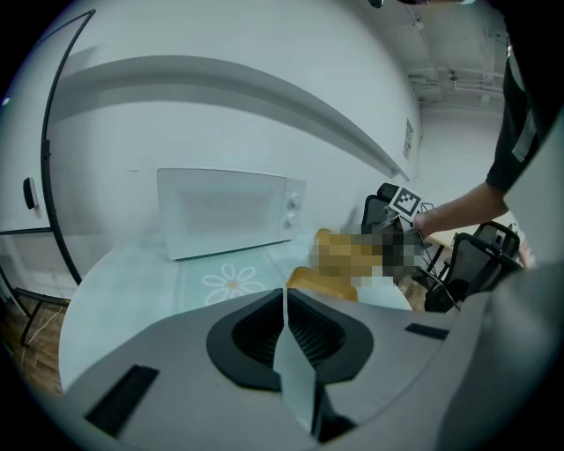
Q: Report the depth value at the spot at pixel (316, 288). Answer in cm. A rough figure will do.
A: 33
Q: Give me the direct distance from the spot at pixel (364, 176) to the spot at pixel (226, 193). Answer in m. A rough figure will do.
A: 1.42
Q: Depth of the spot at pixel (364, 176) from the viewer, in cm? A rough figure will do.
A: 124
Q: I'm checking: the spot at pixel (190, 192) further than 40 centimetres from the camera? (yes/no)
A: no
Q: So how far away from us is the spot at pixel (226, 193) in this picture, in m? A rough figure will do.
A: 0.33
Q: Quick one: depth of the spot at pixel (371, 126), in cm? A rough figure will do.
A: 82
